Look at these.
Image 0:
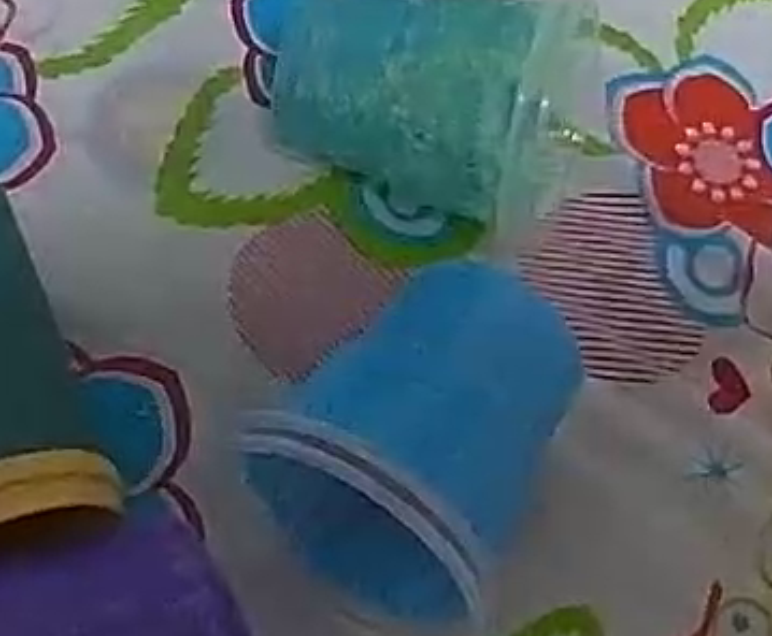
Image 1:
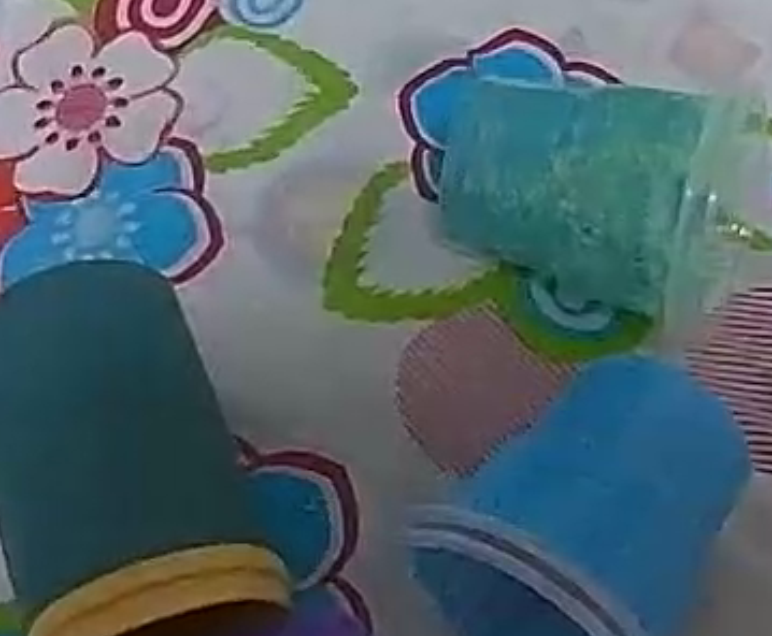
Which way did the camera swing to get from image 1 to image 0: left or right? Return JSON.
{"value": "right"}
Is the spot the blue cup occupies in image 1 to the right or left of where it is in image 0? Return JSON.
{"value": "right"}
